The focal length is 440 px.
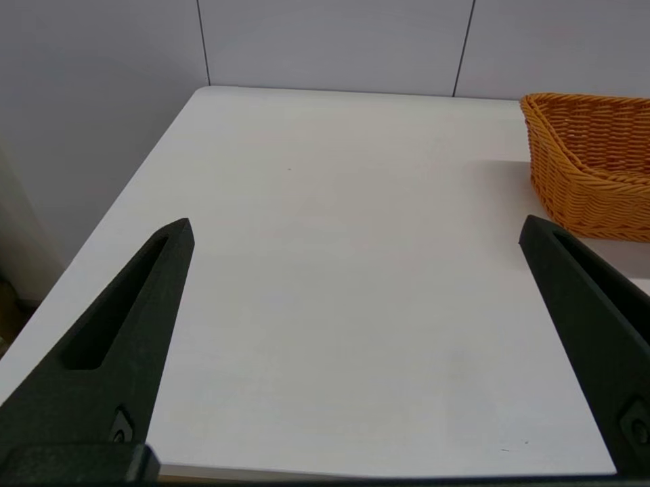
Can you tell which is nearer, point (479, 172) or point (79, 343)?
point (79, 343)

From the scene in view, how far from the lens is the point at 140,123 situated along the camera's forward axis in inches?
30.85

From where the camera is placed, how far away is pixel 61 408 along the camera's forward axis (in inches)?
2.55

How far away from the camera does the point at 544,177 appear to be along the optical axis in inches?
18.44

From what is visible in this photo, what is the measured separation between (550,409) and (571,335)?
246 mm

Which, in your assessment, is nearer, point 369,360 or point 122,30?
point 369,360

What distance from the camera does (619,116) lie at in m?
0.518

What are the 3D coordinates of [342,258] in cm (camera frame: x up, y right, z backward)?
(-1.5, 1.7, -41.4)

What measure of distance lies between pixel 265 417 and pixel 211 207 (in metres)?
0.250

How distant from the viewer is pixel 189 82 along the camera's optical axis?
733 millimetres

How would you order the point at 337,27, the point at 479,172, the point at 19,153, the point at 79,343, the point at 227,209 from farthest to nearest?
the point at 19,153 > the point at 337,27 > the point at 479,172 > the point at 227,209 > the point at 79,343

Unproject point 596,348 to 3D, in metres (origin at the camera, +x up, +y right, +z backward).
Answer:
(-0.021, 0.056, -0.087)

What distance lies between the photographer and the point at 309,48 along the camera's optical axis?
27.25 inches

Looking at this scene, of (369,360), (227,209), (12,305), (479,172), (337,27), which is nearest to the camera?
(369,360)

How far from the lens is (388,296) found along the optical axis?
0.378 m

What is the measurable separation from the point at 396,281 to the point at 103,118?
25.61 inches

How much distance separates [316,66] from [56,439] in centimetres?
72.1

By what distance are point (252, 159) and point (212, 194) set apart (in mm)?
86

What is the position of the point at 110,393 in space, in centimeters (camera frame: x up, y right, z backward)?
(-2.4, -3.5, -7.1)

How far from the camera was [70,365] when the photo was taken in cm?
7.5

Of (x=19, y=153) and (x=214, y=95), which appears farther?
(x=19, y=153)

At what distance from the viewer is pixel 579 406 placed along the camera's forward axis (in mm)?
301

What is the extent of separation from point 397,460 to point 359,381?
6.0cm
